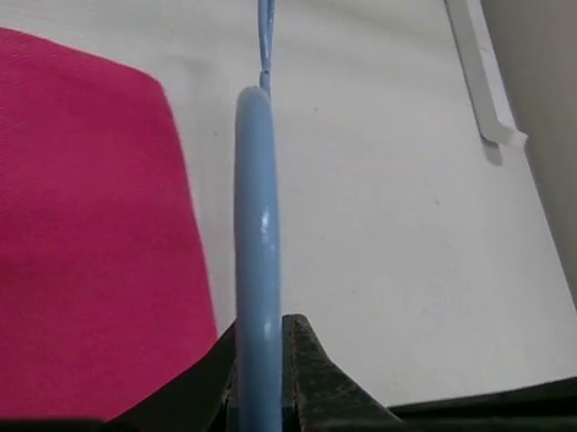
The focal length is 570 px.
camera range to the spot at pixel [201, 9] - 333 millimeters
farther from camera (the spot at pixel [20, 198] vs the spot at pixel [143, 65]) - the spot at pixel [143, 65]
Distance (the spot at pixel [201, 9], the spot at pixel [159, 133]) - 117 millimeters
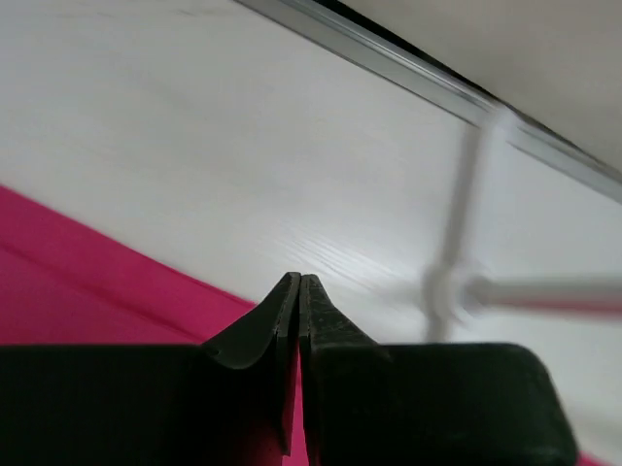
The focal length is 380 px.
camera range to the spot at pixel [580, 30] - 305 millimeters
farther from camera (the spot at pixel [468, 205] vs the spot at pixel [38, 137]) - the spot at pixel [468, 205]
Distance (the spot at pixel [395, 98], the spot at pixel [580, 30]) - 155 millimeters
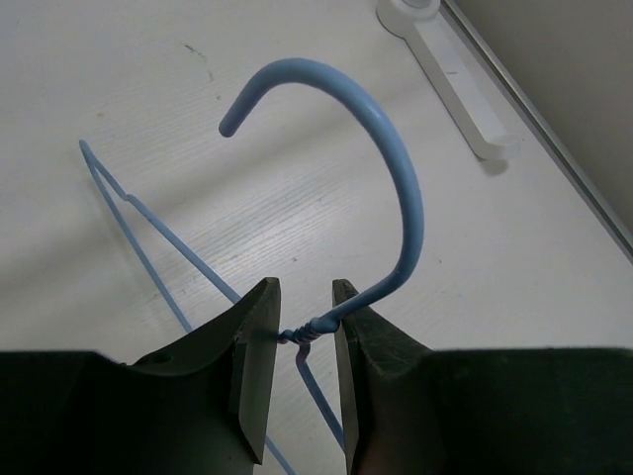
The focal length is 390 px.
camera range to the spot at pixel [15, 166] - 271 millimeters
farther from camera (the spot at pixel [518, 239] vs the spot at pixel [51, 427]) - the spot at pixel [518, 239]
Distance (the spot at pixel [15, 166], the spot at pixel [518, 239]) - 406 millimeters
